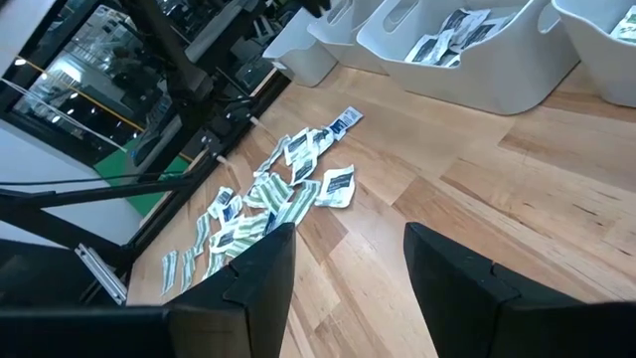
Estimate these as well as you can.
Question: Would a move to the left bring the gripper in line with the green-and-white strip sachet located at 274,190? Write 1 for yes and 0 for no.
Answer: 1

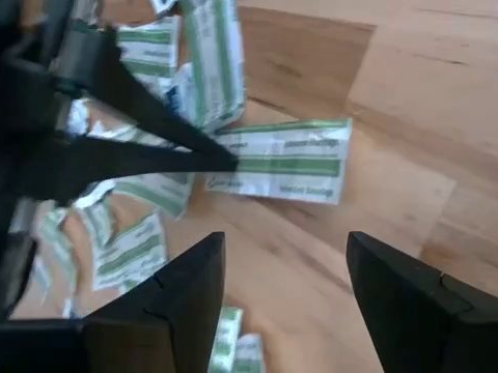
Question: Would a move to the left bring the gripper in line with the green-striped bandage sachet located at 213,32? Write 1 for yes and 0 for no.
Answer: 1

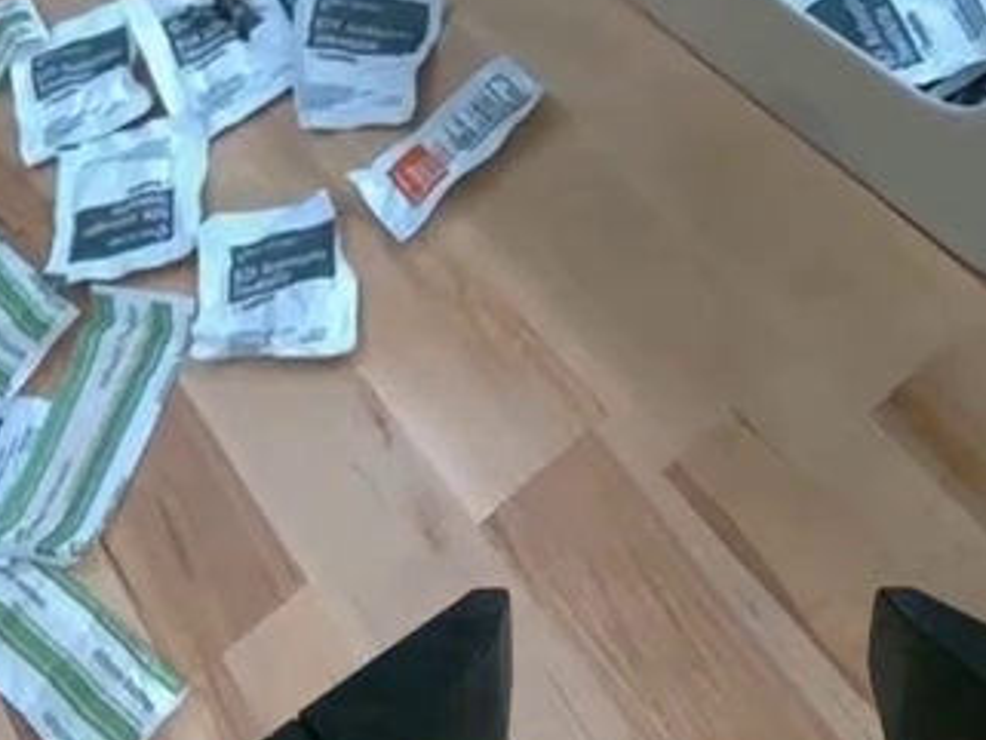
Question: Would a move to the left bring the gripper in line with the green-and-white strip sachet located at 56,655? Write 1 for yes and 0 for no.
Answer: 1

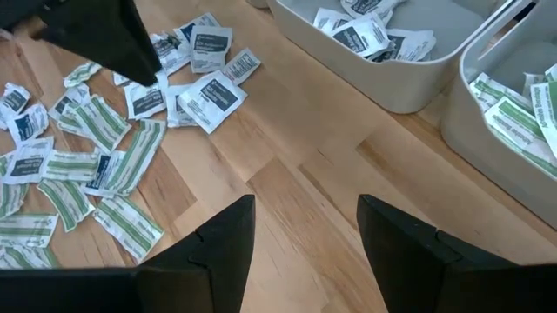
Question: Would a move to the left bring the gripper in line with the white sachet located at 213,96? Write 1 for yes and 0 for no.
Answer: 1

